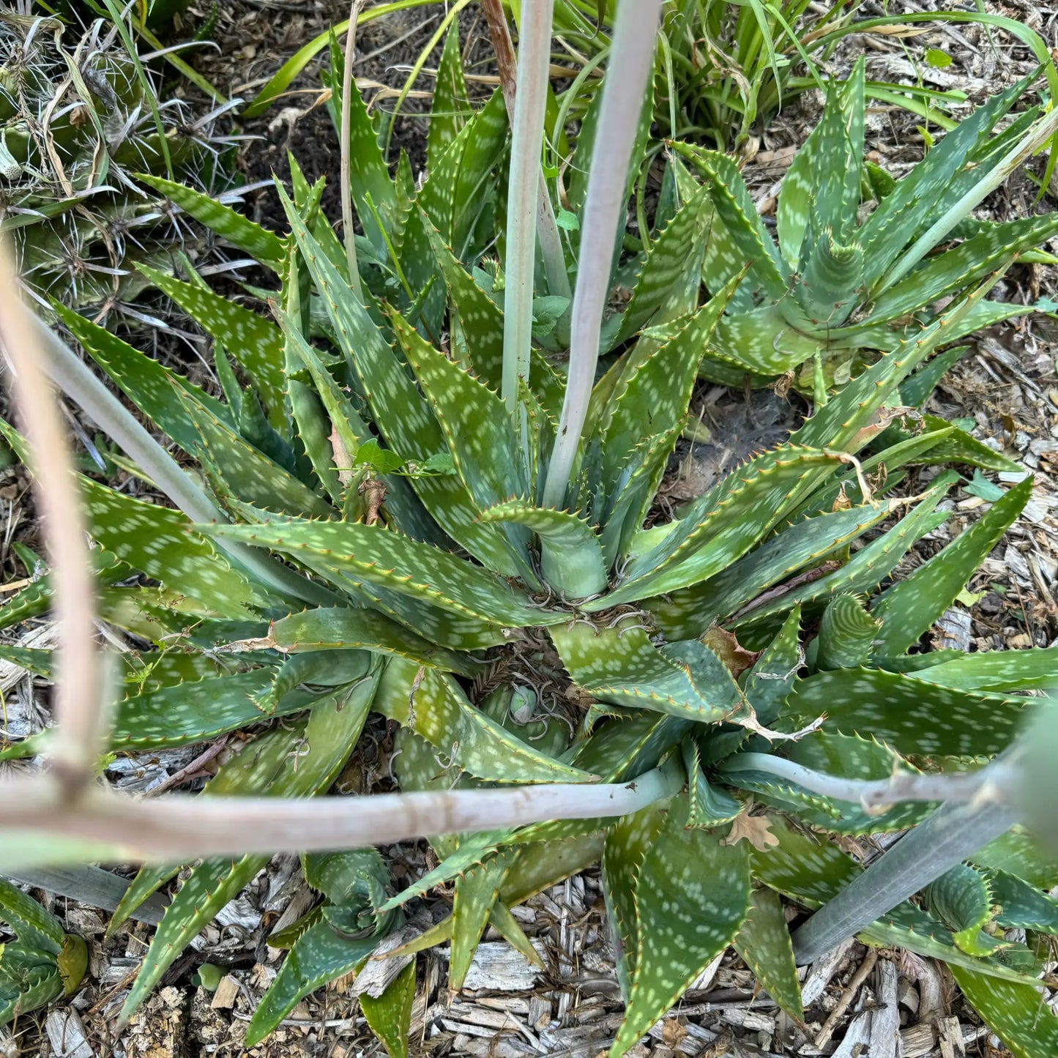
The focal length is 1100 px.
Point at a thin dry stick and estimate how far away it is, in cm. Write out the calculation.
Position in the image: (846, 998)
Edge pixels: (817, 1048), (876, 949)
Span in pixels = sqrt((876 - 817)^2 + (1048 - 949)^2) = 115 px
Physical span: about 7.0 cm
Distance from the camera = focal length * physical span / span in pixels = 1100 * 7.0 / 115 = 67.0 cm
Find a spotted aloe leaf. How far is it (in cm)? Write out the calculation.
Position in the image: (401, 408)
Edge pixels: (280, 192), (509, 575)
Span in pixels = sqrt((509 - 280)^2 + (575 - 192)^2) = 446 px
Physical span: about 25.6 cm
Distance from the camera = focal length * physical span / span in pixels = 1100 * 25.6 / 446 = 63.1 cm
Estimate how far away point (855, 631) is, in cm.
60.7
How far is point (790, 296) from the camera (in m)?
0.735
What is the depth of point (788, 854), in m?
0.617
